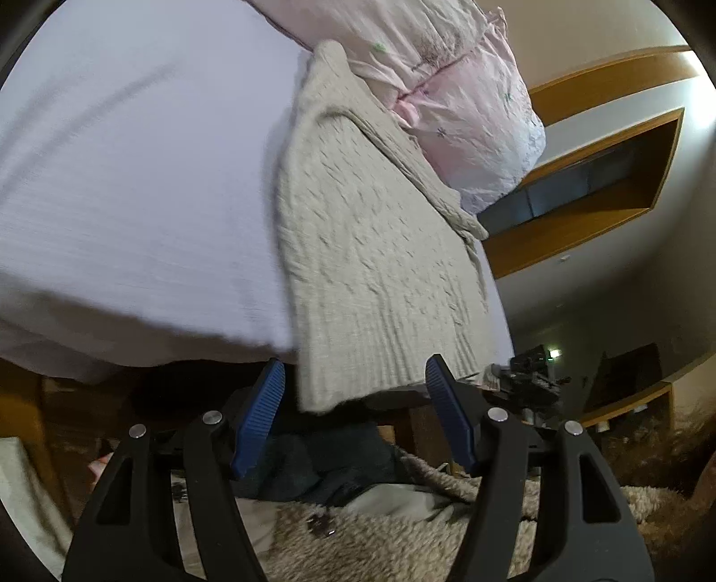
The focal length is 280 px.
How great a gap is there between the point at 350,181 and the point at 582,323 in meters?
4.273

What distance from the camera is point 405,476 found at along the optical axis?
376mm

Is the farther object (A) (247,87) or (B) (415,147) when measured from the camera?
(B) (415,147)

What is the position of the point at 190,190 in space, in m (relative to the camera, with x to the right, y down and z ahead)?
(-0.071, -0.044, 0.097)

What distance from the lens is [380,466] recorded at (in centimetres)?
35.8

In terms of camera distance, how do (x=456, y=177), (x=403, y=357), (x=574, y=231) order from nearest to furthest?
(x=403, y=357), (x=456, y=177), (x=574, y=231)

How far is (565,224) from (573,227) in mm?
63

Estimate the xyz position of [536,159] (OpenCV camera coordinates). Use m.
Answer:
(0.506, -0.376, 0.588)

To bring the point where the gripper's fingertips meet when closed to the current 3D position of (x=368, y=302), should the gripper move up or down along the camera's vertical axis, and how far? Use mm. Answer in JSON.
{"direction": "up", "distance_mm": 29}

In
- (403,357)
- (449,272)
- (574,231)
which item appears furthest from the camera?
(574,231)

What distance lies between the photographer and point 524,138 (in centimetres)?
50.5

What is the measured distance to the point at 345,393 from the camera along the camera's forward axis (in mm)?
128

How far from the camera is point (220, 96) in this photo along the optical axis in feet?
0.405

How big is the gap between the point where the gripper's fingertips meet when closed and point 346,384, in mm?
11

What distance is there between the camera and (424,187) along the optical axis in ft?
1.232

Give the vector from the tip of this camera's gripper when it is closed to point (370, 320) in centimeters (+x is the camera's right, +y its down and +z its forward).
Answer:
(0.9, -1.9, 3.5)

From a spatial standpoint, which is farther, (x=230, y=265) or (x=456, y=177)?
(x=456, y=177)

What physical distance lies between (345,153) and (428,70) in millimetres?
358

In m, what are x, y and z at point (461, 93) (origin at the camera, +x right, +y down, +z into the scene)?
(0.206, -0.392, 0.409)

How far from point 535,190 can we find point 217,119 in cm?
192.6

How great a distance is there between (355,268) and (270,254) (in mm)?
62

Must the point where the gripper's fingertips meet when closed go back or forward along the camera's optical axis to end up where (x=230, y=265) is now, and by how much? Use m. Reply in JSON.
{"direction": "back", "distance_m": 0.026}

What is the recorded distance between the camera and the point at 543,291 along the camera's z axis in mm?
2119

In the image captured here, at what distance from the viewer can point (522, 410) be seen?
30.7 centimetres

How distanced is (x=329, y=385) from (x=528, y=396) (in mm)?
285

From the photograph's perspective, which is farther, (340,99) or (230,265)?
(340,99)

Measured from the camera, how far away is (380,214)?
0.747 ft
